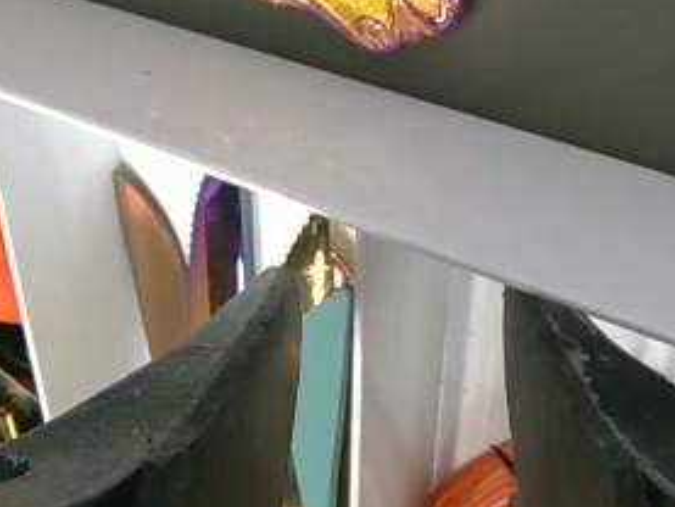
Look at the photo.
The surface at (534, 232) lies at roughly thirteen centimetres from the camera.
Seen from the camera, the surface at (573, 84) lies at a depth of fourteen centimetres.
The surface at (486, 57) and the surface at (534, 232) are four centimetres apart.
Relative to the camera, the surface at (486, 62) sits at a depth of fifteen centimetres.
Of the surface at (247, 330) and the surface at (595, 162), the one sitting further away is the surface at (595, 162).
Depth-wise, of the surface at (486, 57) and the surface at (103, 266), the nearer is the surface at (486, 57).
